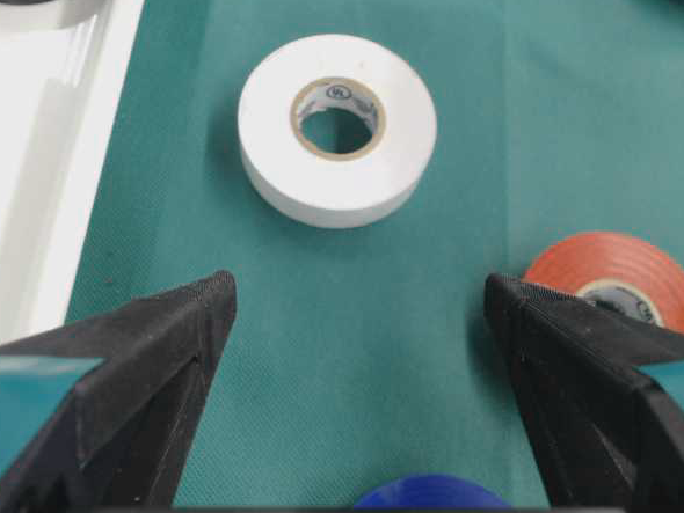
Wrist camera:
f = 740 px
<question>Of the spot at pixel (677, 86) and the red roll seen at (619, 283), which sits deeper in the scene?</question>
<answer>spot at pixel (677, 86)</answer>
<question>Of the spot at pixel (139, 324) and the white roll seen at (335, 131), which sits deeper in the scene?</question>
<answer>white roll seen at (335, 131)</answer>
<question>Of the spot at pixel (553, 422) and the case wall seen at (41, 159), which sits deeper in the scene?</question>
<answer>case wall seen at (41, 159)</answer>
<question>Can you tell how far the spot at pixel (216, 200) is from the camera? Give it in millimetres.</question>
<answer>279</answer>
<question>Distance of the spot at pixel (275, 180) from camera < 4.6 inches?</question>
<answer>no</answer>
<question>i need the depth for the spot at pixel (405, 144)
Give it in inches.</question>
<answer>10.8</answer>
